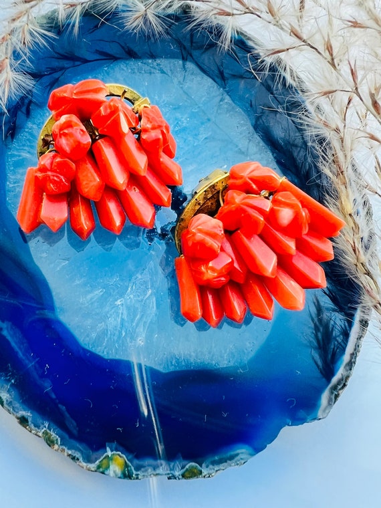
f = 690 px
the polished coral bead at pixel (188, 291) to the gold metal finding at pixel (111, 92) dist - 3.7 cm
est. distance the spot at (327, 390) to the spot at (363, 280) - 2.2 cm
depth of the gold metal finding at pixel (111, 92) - 12.0 cm
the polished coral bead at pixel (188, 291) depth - 11.7 cm
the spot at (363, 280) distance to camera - 12.8 cm
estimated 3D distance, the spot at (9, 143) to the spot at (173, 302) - 4.0 cm
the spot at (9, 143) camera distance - 12.0 cm
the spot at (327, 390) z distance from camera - 12.9 cm
